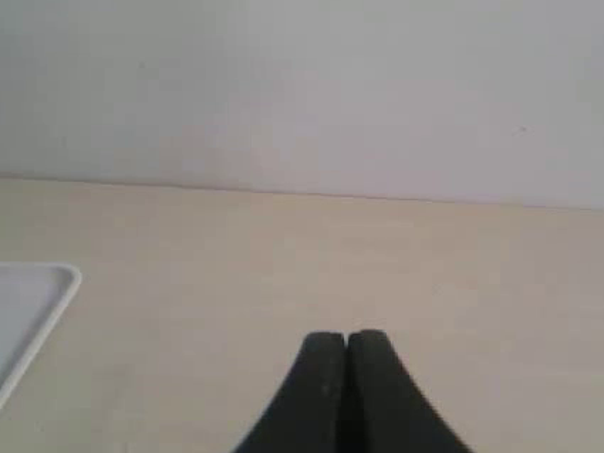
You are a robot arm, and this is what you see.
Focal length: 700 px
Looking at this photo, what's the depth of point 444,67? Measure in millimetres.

Approximately 632 mm

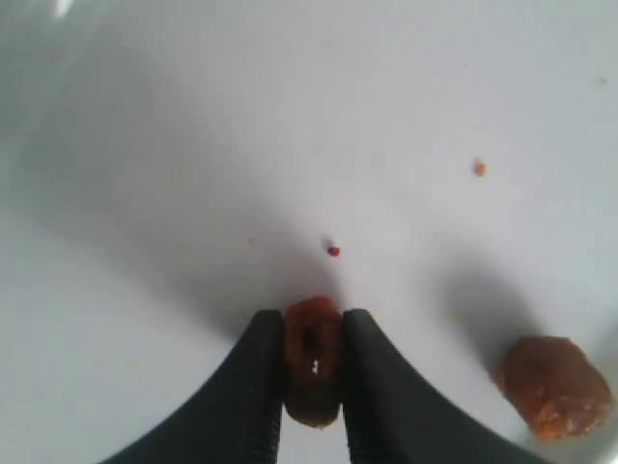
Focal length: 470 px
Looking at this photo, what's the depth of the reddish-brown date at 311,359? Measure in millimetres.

Approximately 105 mm

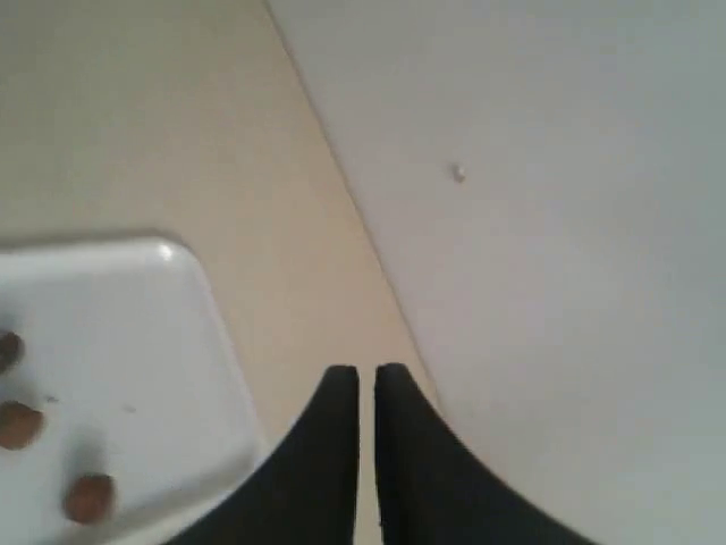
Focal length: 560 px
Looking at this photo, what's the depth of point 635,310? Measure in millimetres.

Approximately 367 mm

